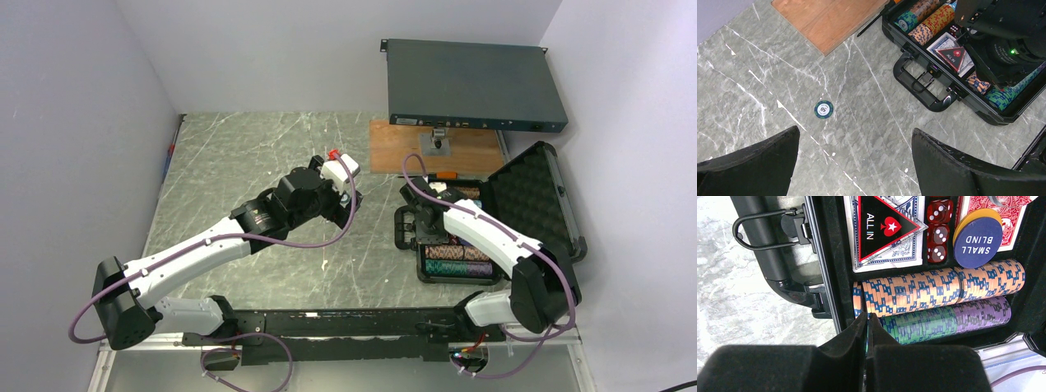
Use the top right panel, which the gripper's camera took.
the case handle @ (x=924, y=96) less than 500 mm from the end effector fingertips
yes
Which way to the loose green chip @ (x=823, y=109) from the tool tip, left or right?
left
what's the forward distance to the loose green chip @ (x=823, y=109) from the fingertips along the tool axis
173 mm
